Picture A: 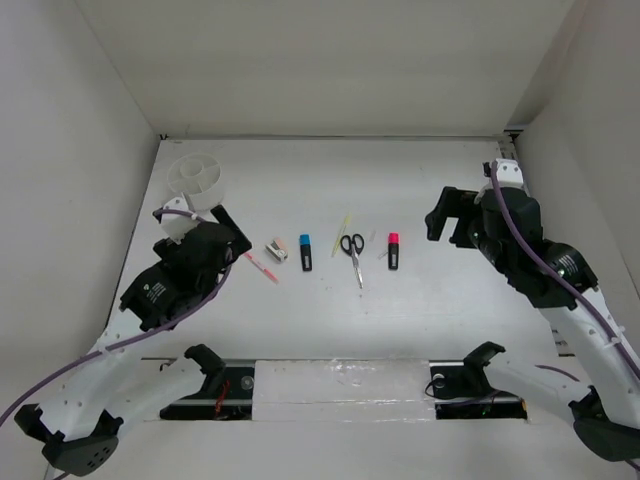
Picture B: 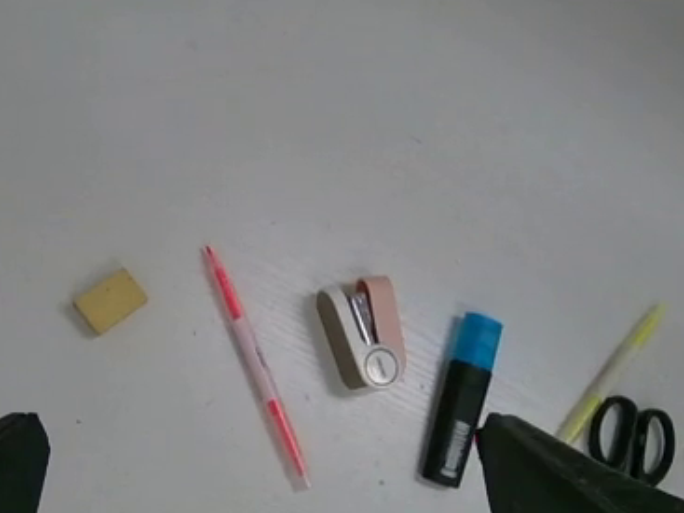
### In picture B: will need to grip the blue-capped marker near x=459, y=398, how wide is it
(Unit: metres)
0.028

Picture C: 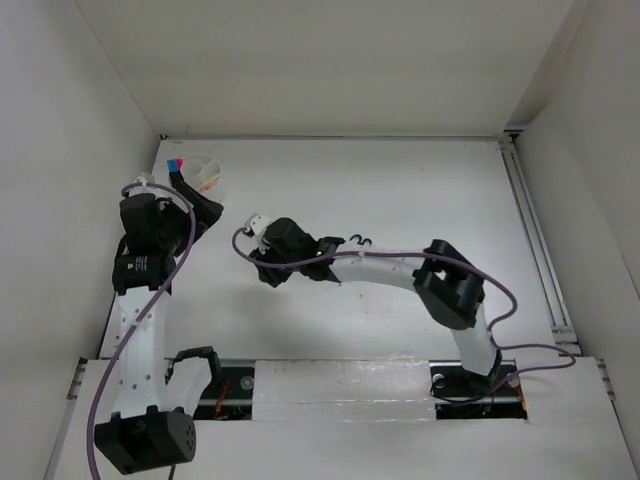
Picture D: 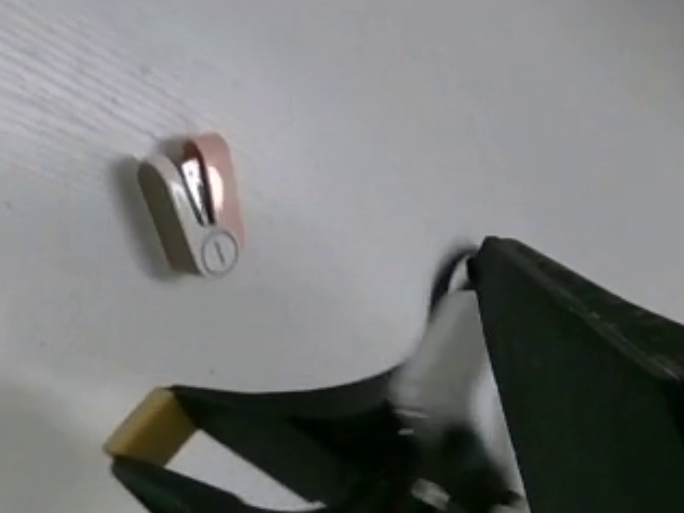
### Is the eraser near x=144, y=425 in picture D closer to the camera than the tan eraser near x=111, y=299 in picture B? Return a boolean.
true

